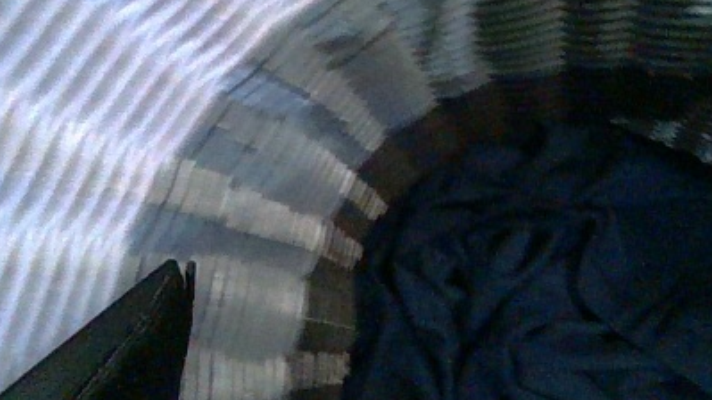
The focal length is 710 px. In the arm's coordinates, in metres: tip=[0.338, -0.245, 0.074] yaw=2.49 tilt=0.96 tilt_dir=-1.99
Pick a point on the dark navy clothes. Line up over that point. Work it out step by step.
Dark navy clothes: at (582, 340)
Where the gripper would land: (598, 373)
Gap right in the image ≈ -0.006 m
Gap up in the image ≈ 0.017 m
Image right, in the arm's axes = (cos(yaw), sin(yaw)) = (cos(2.49), sin(2.49)) = (-0.795, 0.606)
Image up, in the arm's axes = (-sin(yaw), cos(yaw)) = (-0.606, -0.795)
Move = gap right * image right + gap up * image up = -0.006 * (-0.795, 0.606) + 0.017 * (-0.606, -0.795) = (-0.006, -0.017) m
Target = tip + move = (0.338, -0.245) + (-0.006, -0.017) = (0.332, -0.262) m
Length of the move = sqrt((-0.006)^2 + (-0.017)^2) = 0.018 m
Lined up already (within 0.02 m)? 0.018 < 0.02, so yes
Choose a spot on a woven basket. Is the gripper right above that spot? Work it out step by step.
Woven basket: at (156, 34)
Where the gripper would land: (598, 373)
Gap right in the image ≈ -0.105 m
Gap up in the image ≈ 0.086 m
Image right, in the arm's axes = (cos(yaw), sin(yaw)) = (cos(2.49), sin(2.49)) = (-0.795, 0.606)
Image up, in the arm's axes = (-sin(yaw), cos(yaw)) = (-0.606, -0.795)
Move = gap right * image right + gap up * image up = -0.105 * (-0.795, 0.606) + 0.086 * (-0.606, -0.795) = (0.031, -0.132) m
Target = tip + move = (0.338, -0.245) + (0.031, -0.132) = (0.369, -0.377) m
Length of the move = sqrt(0.031^2 + (-0.132)^2) = 0.136 m
Lined up (within 0.02 m)? 0.136 >= 0.02, so no
